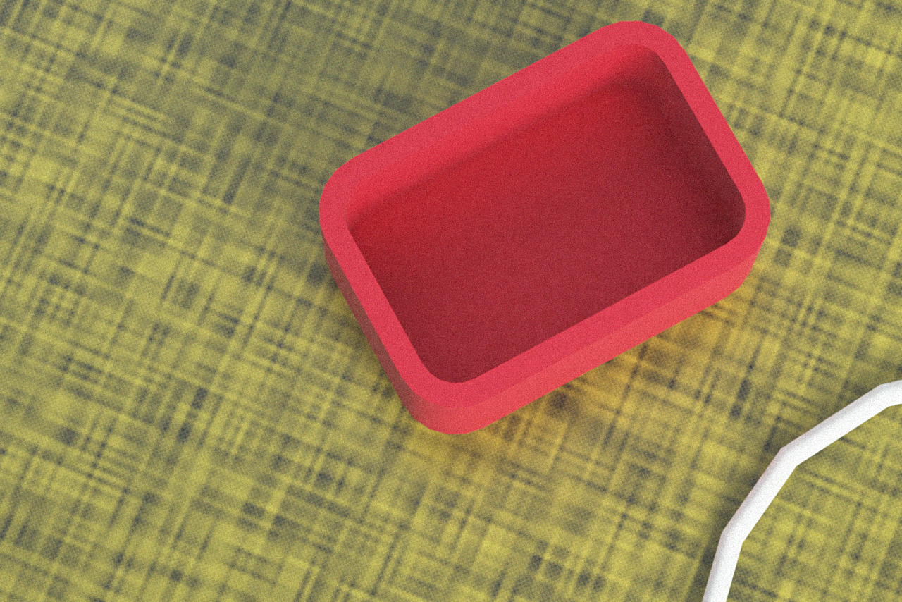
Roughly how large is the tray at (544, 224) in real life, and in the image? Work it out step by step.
Real size ~ 10.1 cm
Edges: (359, 324), (728, 126)
Apparent size = sqrt((728 - 359)**2 + (324 - 126)**2) = 419 px
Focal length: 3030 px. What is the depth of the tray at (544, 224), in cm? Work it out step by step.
Depth = focal length * real size / apparent size = 3030 * 10.1 / 419 = 73.0 cm
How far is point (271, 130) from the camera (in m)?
0.762
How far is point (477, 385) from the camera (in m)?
0.711
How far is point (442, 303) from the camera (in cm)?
74.9
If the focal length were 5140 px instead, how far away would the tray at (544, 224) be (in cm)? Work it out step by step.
Depth = focal length * real size / apparent size = 5140 * 10.1 / 419 = 123.9 cm
